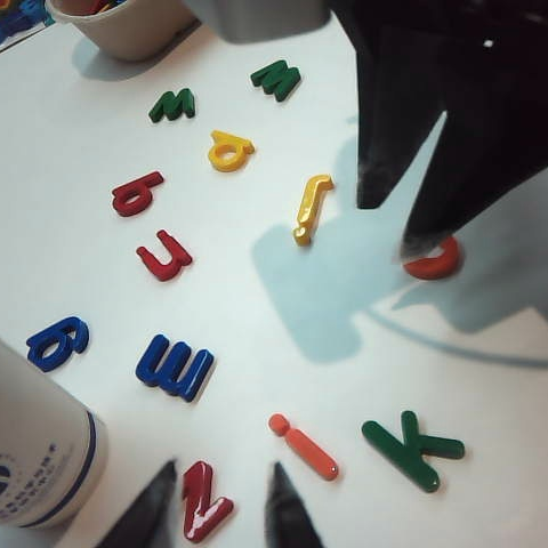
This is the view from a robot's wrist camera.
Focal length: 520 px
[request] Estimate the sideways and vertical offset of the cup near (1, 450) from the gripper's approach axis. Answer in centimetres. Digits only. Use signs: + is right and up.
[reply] (-7.8, -5.0)
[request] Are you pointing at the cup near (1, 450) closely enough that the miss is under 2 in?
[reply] Nope
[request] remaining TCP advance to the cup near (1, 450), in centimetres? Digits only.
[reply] 5.3
